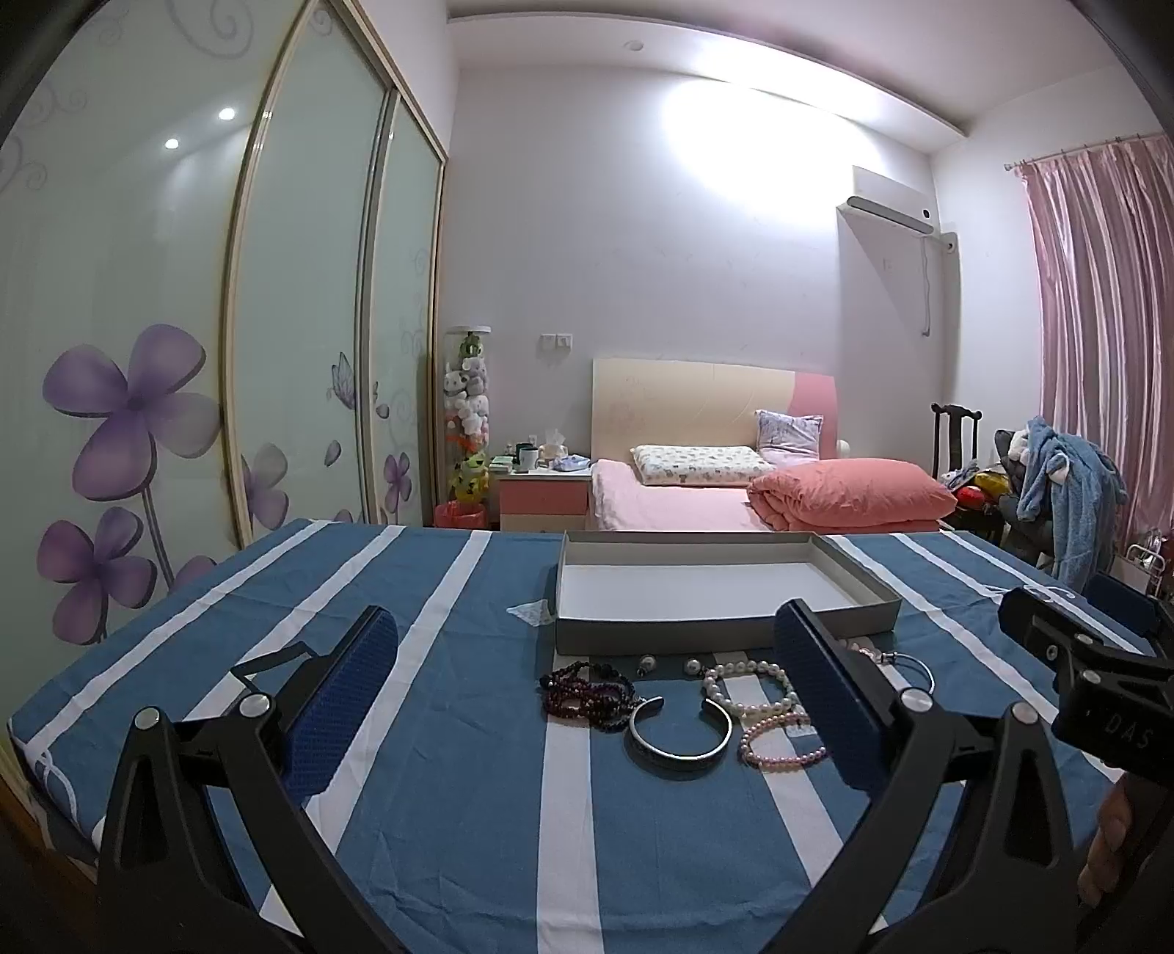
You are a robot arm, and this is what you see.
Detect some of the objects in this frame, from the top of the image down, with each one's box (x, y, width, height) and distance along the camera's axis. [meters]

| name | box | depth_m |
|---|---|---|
| white air conditioner | [839, 167, 99, 70] | 2.032 |
| white patterned pillow | [756, 409, 67, 51] | 2.288 |
| white patterned pillow | [631, 445, 143, 42] | 2.045 |
| red folded quilt | [748, 458, 208, 76] | 1.272 |
| gray rectangular box | [555, 532, 346, 124] | 0.447 |
| white pearl bracelet | [702, 661, 103, 61] | 0.263 |
| silver bangle | [627, 697, 106, 74] | 0.224 |
| pink pearl bracelet | [739, 712, 89, 59] | 0.225 |

